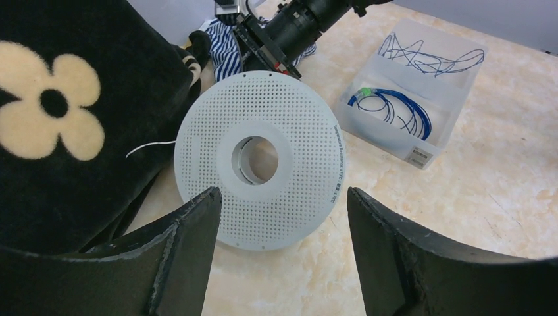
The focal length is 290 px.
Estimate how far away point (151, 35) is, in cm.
35.1
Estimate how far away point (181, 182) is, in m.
0.337
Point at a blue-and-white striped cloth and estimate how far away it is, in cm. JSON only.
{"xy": [226, 55], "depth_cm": 52.2}
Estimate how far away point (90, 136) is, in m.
0.277
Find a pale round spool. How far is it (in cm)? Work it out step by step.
Location: (260, 105)
Edges: (203, 93), (319, 224)
Size in the image = √((319 − 203)² + (224 − 93)²) = 175 px
Actual size ≈ 19.4 cm
Distance from the camera = focal length × actual size ÷ size in the image = 290 × 19.4 ÷ 175 = 32.1 cm
